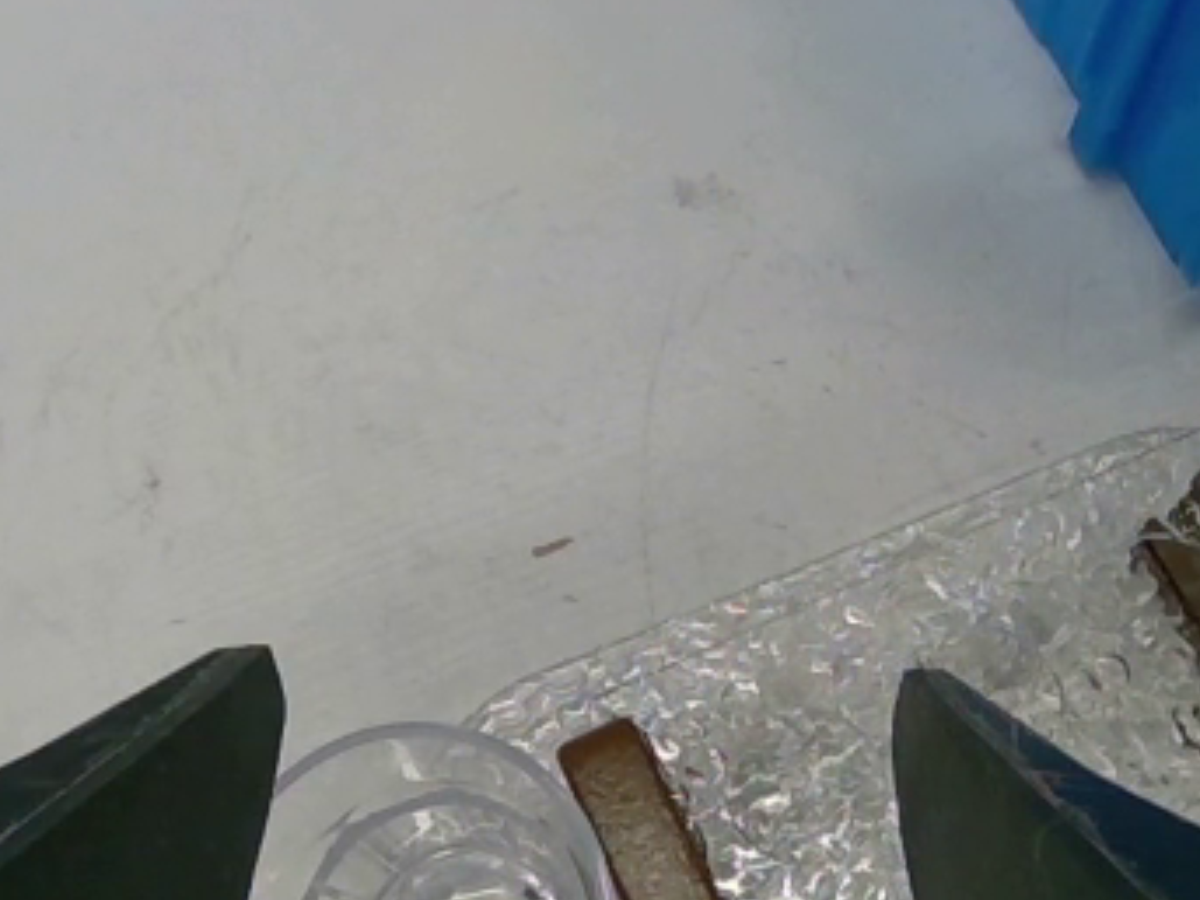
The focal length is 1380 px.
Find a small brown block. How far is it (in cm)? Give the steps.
Location: (613, 772)
Edges: (612, 875), (696, 838)
Size in the image = √((696 - 612)² + (875 - 838)²) = 92 px
True size ≈ 1.9 cm
Distance from the camera = focal length × true size / size in the image = 1380 × 1.9 / 92 = 28.5 cm
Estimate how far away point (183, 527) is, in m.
0.408
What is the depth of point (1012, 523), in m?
0.396
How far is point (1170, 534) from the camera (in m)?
0.358
